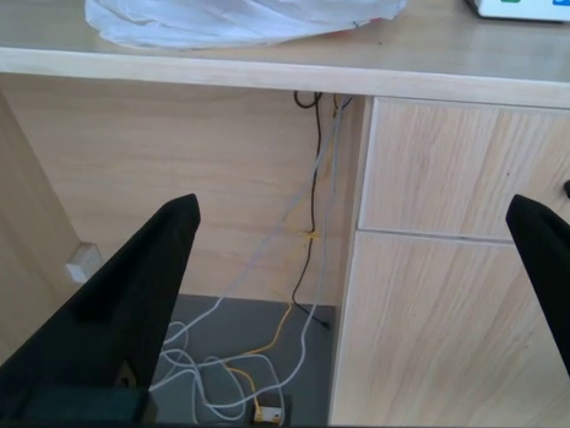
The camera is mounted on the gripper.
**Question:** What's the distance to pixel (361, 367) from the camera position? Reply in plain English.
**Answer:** Pixel (361, 367) has a depth from the camera of 55.8 cm.

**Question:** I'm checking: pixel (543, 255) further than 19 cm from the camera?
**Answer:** No.

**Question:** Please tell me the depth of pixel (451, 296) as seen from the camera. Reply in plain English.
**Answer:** The camera is separated from pixel (451, 296) by 43.0 cm.

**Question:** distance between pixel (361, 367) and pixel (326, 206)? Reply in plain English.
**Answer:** A string stretched from pixel (361, 367) to pixel (326, 206) would measure 51.3 cm.

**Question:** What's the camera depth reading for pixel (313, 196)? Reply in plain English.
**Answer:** The camera depth at pixel (313, 196) is 100.4 cm.

